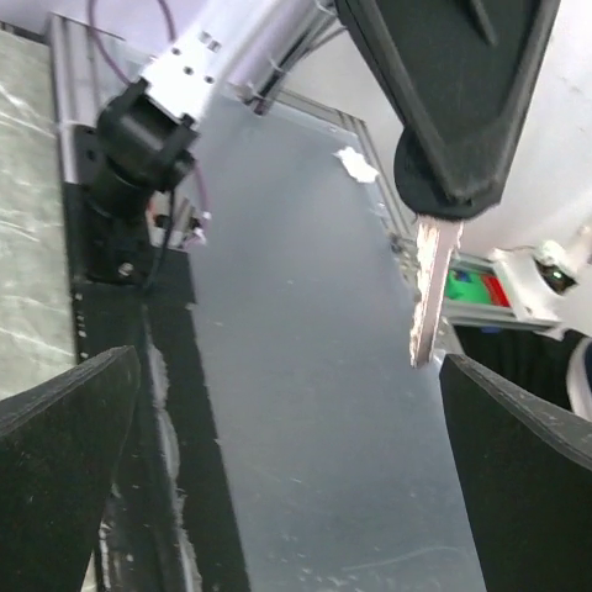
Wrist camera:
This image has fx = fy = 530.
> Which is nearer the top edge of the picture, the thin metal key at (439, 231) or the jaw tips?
the thin metal key at (439, 231)
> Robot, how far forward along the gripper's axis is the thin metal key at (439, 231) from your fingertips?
around 1.2 centimeters
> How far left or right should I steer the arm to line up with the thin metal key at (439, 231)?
right 3.7 centimeters
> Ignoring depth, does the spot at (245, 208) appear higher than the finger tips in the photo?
yes
